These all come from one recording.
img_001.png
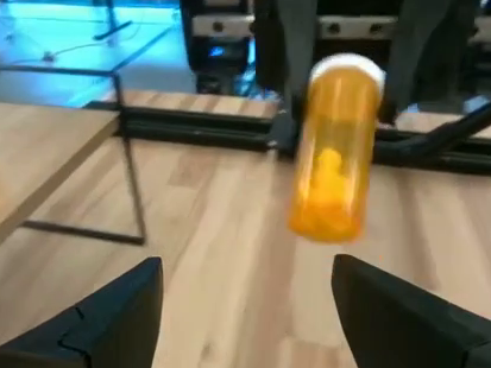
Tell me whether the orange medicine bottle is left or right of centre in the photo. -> right
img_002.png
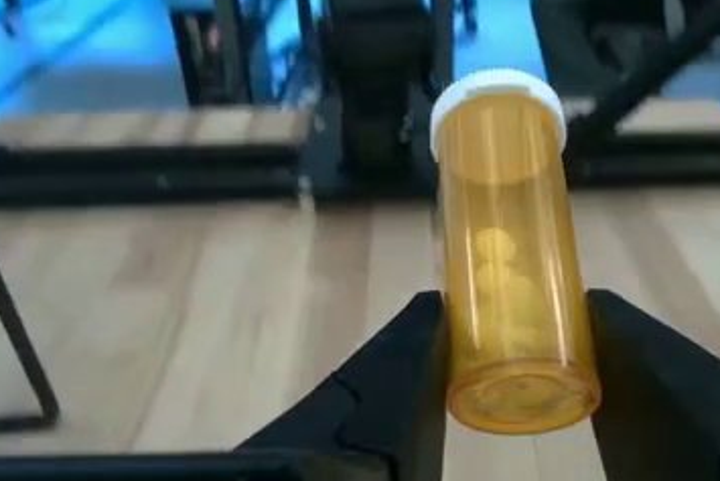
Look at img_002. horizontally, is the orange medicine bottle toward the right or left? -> right
